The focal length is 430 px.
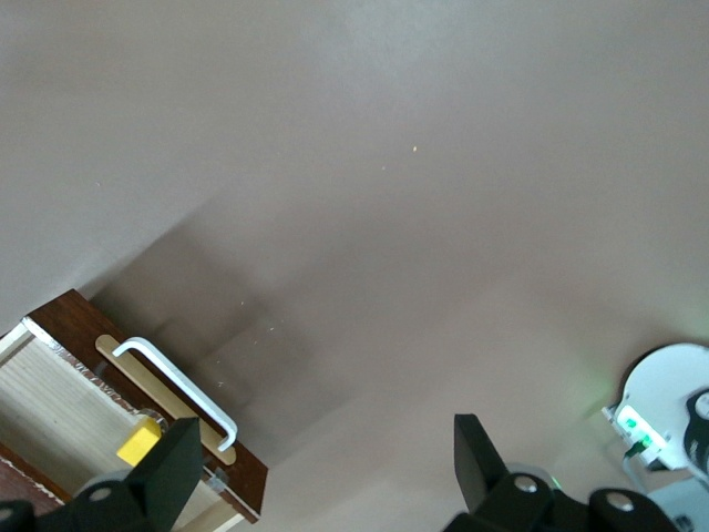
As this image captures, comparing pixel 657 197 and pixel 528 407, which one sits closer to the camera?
pixel 657 197

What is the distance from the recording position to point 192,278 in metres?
0.582

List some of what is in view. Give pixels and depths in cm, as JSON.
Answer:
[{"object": "yellow block", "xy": [139, 441], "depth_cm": 45.9}, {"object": "handle", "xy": [178, 382], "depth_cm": 46.3}]

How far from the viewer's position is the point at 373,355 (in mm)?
622

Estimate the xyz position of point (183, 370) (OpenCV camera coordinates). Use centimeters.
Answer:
(-25.5, 15.1, 62.6)

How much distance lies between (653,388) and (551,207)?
302 mm

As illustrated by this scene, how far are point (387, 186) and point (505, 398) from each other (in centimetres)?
36.9

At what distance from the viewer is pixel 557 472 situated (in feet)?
2.281

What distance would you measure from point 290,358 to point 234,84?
371 mm

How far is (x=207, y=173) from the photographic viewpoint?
53.8 cm

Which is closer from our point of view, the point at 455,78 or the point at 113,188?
the point at 455,78

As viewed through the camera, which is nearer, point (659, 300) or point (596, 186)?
point (596, 186)

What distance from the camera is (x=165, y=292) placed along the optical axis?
23.11 inches

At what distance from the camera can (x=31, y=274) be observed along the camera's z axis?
57.5 cm

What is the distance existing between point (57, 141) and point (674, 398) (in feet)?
2.835

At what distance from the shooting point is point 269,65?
501 mm

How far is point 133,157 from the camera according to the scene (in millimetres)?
531

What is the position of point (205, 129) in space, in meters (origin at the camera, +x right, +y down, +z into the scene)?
(-0.185, -0.169, 0.522)
